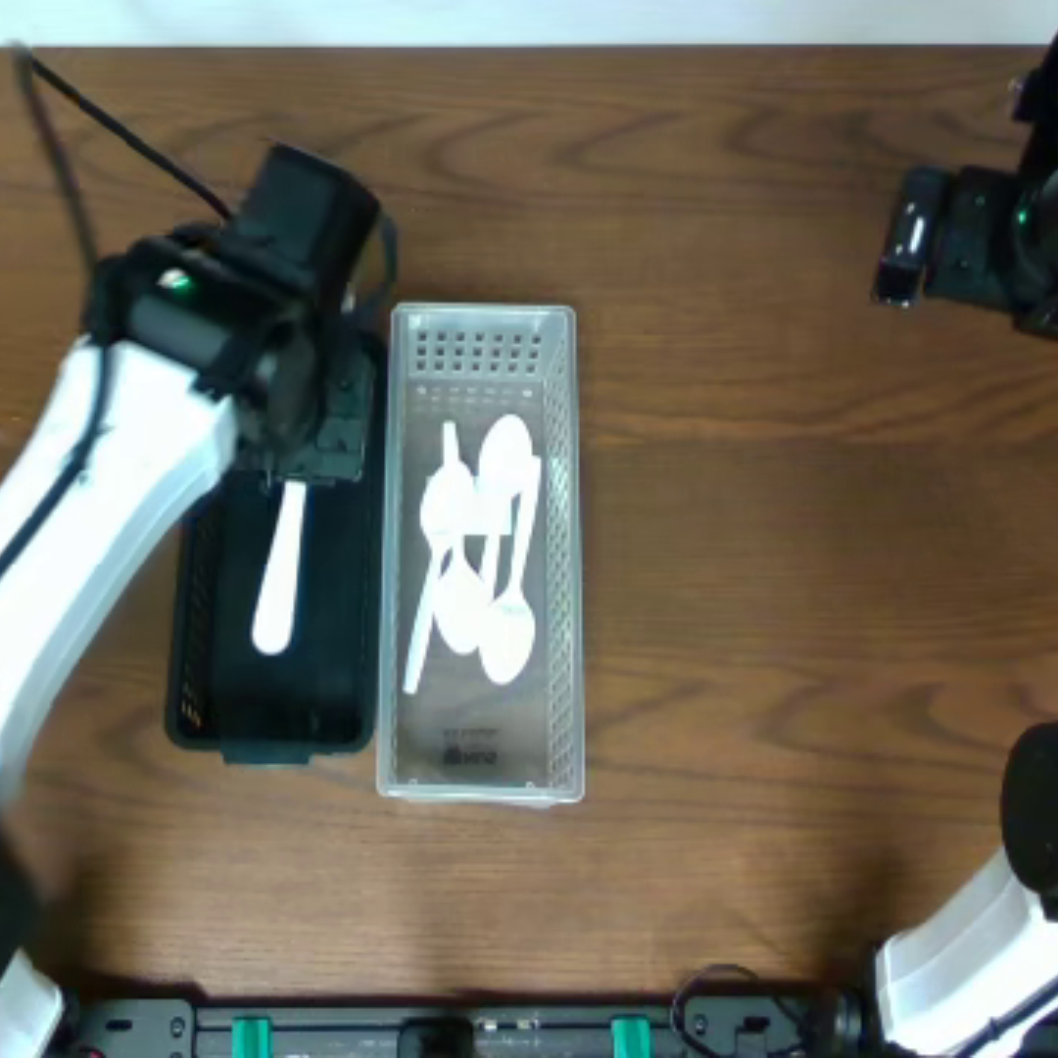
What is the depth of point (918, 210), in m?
0.674
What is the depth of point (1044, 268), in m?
0.601
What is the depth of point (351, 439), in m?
0.686
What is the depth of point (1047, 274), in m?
0.603
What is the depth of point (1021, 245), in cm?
61.0
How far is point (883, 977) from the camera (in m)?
0.682
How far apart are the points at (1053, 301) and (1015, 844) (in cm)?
26.3
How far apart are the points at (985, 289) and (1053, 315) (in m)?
0.034
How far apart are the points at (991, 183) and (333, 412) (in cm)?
34.0
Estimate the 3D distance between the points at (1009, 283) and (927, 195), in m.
0.067
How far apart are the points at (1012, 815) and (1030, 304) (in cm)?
25.8
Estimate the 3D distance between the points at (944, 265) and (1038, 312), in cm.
4.9
